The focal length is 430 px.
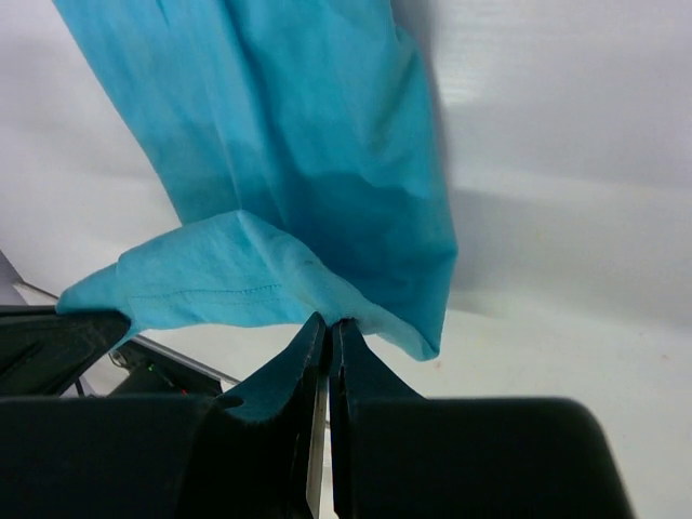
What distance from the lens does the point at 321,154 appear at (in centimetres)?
19.8

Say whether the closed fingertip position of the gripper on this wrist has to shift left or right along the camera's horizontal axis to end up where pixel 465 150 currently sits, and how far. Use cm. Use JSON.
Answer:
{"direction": "right", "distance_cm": 5.4}

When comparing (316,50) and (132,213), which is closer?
(316,50)

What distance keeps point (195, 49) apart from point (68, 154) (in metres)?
0.20

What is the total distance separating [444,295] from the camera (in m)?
0.20

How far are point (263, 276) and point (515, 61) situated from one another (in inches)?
4.90

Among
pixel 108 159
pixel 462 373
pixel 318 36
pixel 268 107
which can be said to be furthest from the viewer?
pixel 108 159

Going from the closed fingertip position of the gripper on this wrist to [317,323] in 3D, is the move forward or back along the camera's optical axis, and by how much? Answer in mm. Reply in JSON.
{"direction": "back", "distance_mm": 24}

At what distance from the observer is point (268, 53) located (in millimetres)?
181

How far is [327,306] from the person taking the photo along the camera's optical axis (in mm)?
146

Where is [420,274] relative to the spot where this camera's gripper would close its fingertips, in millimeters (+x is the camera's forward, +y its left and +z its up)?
(56, -40, 14)

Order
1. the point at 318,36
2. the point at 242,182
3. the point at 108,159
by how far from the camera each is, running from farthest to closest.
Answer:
the point at 108,159 > the point at 242,182 > the point at 318,36

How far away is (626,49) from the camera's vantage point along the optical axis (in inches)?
5.17

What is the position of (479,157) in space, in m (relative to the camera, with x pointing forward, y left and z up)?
(0.175, -0.054, 0.043)

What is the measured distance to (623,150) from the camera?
14.8 centimetres

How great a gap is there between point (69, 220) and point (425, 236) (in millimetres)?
364

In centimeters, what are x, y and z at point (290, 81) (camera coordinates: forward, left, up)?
(18.6, 2.5, 7.9)

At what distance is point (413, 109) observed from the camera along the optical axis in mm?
167

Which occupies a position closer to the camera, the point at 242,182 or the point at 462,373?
the point at 242,182

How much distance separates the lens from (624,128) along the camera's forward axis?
0.14 meters

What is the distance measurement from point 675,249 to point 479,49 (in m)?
0.10

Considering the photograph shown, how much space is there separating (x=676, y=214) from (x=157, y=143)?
0.26 m

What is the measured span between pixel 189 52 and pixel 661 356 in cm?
25.7

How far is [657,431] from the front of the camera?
0.711ft

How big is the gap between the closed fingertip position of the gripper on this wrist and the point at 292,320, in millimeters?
38

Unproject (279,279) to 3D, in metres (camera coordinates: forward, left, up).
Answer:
(0.170, 0.027, -0.007)
